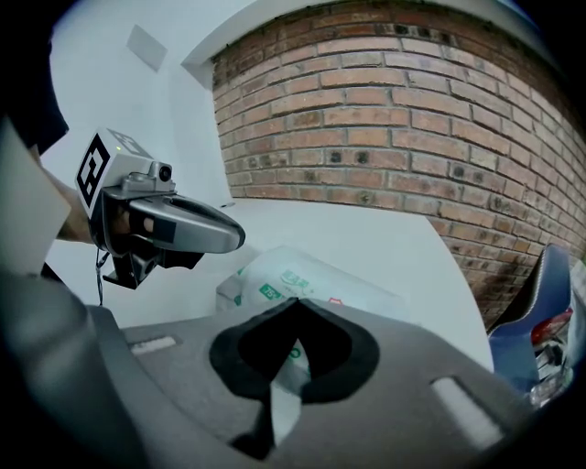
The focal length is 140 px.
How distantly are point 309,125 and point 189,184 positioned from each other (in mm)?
521

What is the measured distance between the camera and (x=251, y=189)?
58.6 cm

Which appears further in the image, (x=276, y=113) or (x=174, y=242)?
(x=276, y=113)

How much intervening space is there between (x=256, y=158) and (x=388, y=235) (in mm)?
519

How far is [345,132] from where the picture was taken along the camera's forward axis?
33.4cm

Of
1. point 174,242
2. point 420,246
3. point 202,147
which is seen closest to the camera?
point 174,242

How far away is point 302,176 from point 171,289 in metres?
0.471

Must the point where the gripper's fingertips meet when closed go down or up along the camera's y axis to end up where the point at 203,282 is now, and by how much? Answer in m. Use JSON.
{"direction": "down", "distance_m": 0.034}

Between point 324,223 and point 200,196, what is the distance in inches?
21.84

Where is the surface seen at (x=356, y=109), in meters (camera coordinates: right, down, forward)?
(0.169, -0.338, 0.288)

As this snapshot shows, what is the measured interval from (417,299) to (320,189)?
0.401 meters

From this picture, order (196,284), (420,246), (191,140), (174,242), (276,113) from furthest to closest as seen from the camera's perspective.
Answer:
(191,140), (276,113), (420,246), (196,284), (174,242)

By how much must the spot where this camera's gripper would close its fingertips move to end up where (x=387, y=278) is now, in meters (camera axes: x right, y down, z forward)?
(0.155, 0.021, 0.085)

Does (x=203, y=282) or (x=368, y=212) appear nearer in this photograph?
(x=203, y=282)

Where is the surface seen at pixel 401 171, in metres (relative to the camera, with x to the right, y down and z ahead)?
(0.300, -0.171, 0.317)

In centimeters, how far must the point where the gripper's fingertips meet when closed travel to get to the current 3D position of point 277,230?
24.5

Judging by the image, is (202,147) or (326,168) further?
(202,147)

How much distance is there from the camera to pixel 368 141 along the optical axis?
12.59 inches

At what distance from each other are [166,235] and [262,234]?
0.241 m

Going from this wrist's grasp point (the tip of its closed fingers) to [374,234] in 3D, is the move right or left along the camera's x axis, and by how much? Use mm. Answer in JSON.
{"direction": "right", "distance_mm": 191}

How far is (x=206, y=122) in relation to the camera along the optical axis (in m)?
0.454

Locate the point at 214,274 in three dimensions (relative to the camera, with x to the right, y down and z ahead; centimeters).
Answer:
(-14.4, 7.5, 22.1)

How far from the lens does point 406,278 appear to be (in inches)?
7.16

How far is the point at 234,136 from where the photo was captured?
0.486 meters

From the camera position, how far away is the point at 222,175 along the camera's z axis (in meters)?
0.604

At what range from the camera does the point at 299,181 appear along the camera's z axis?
474mm

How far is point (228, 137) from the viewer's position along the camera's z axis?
1.648 feet
